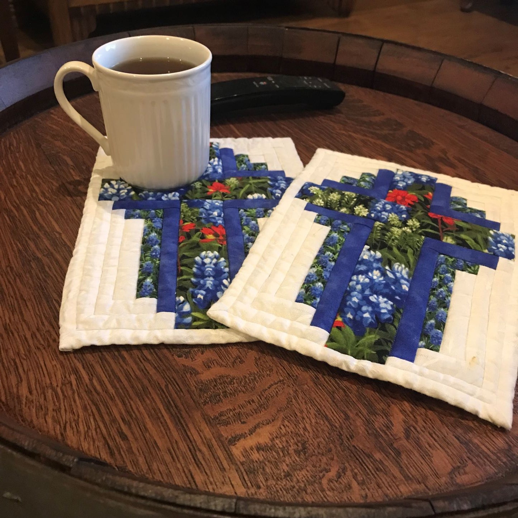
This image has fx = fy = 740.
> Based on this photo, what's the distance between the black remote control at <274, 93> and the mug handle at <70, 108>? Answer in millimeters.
189
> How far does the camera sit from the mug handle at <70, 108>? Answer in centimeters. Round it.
57
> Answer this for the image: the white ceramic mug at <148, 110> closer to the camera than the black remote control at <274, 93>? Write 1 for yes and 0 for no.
1
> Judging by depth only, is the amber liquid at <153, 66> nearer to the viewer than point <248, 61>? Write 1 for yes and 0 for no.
1
